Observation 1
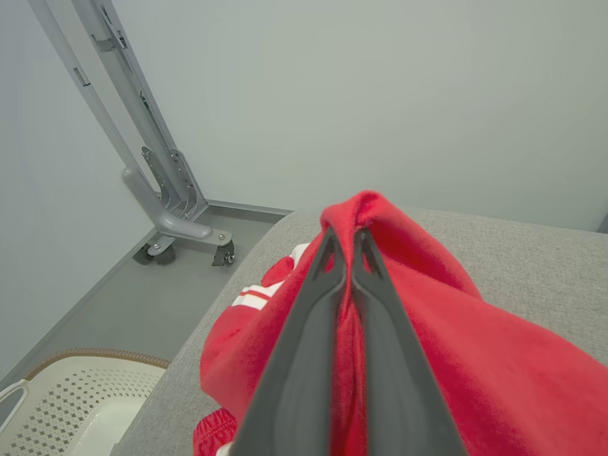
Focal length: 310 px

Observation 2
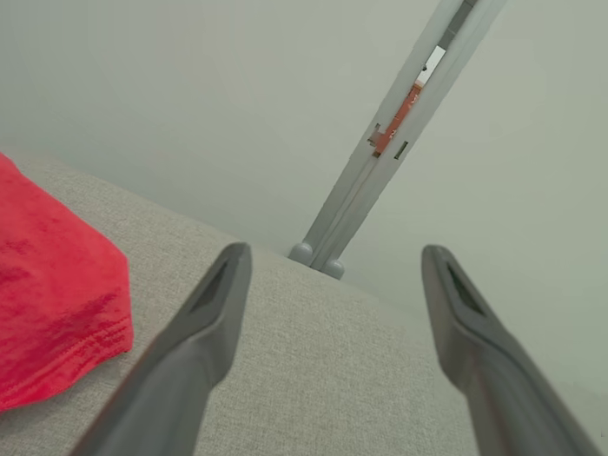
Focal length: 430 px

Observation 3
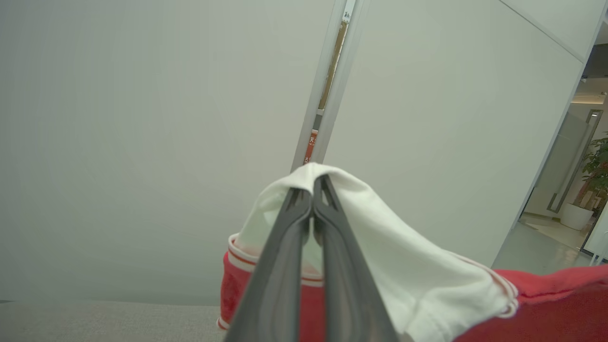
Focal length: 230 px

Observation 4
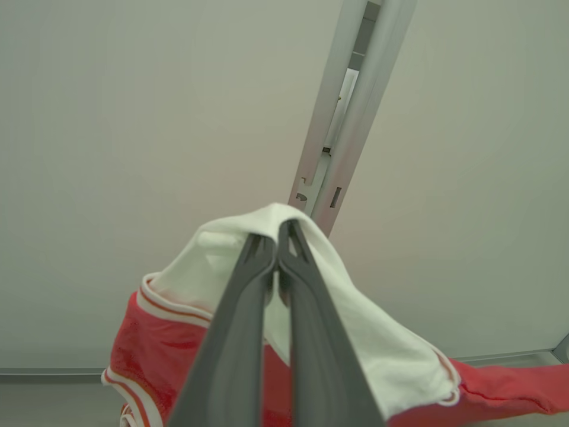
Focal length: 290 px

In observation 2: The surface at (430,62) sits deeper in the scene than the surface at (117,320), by 41.6 cm.
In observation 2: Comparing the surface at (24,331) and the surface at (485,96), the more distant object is the surface at (485,96).
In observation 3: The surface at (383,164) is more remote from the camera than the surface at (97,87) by 22.6 cm.
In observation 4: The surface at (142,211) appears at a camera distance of 38.5 cm.
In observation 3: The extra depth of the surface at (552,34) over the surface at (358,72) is 16.5 cm.
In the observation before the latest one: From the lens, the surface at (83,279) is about 59.2 cm away.
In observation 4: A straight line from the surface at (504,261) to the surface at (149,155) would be 64.6 cm long.
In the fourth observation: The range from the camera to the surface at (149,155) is 35.2 cm.
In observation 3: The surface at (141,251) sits 61.4 cm from the camera.
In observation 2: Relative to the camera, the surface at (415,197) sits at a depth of 75.5 cm.
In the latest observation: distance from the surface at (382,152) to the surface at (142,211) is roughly 34.0 cm
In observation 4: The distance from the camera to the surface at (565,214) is 54.1 cm.
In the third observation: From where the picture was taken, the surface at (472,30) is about 68.7 cm away.
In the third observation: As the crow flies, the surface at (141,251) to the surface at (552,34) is 155.1 cm.
